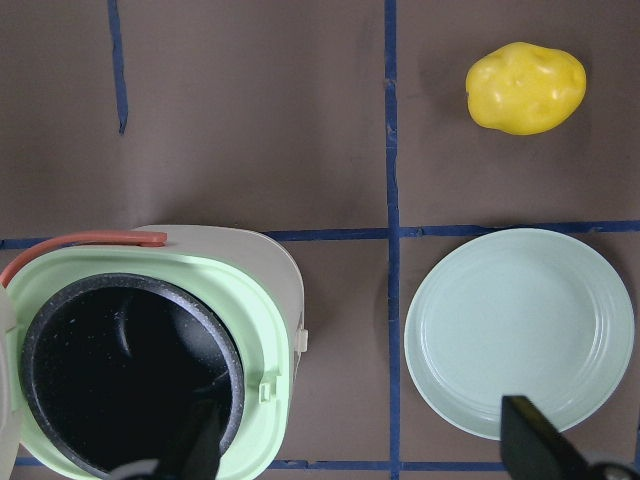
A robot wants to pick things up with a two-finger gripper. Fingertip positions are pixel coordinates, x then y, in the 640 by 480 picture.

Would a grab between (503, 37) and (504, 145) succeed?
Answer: Yes

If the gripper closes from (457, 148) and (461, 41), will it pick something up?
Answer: No

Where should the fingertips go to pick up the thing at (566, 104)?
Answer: [[506, 147], [532, 35]]

